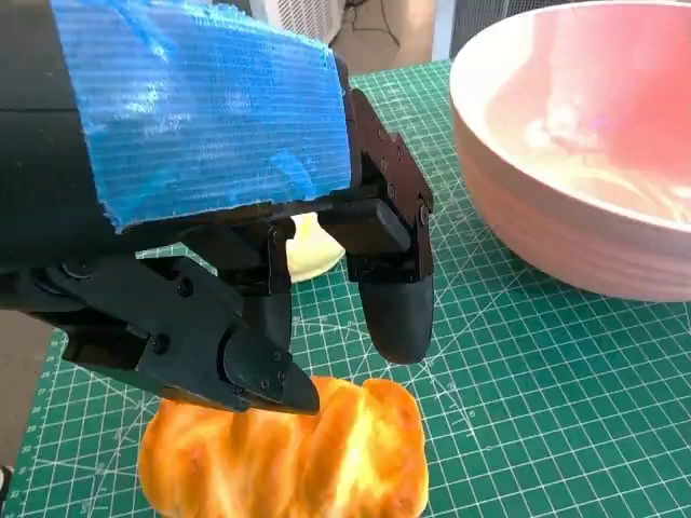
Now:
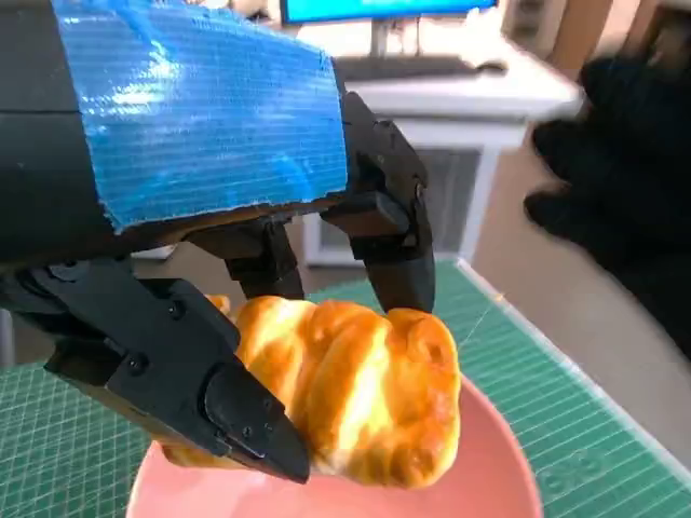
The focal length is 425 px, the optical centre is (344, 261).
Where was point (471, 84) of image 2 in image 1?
out of view
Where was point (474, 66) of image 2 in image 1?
out of view
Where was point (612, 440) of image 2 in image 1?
out of view
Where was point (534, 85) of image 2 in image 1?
out of view
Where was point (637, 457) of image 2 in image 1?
out of view
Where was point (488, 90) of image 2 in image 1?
out of view
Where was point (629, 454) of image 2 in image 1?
out of view
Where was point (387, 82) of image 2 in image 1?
out of view
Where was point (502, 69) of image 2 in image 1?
out of view
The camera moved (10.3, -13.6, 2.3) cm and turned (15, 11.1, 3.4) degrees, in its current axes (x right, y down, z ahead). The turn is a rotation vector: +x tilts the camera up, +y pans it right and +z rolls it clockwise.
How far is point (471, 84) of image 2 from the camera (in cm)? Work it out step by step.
Same point in image 1: out of view, so can't triangulate
Estimated depth ≈ 93.0 cm
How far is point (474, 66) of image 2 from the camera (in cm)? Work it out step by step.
Same point in image 1: out of view, so can't triangulate
Estimated depth ≈ 97.6 cm
